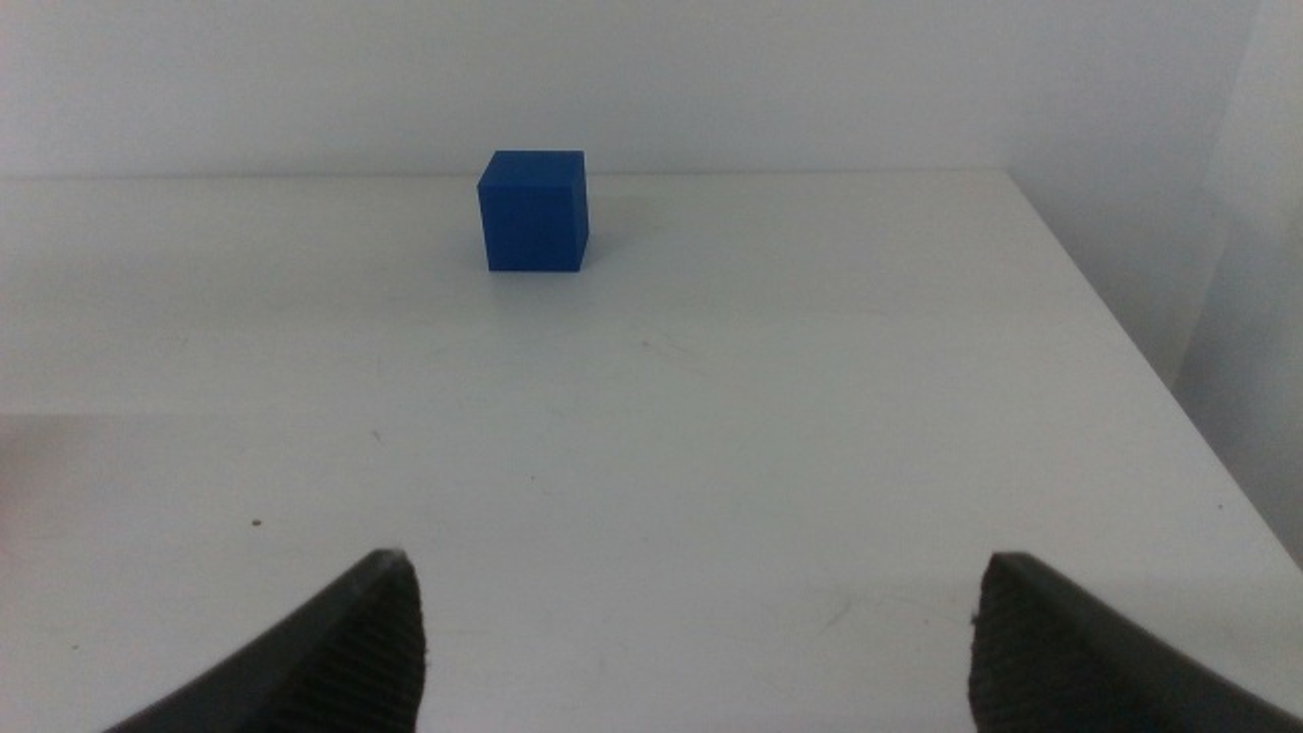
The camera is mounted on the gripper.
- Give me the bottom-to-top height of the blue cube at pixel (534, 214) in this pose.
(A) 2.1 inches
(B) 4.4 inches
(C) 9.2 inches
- A
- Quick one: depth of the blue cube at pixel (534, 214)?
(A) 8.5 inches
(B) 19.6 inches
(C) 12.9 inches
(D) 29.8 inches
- B
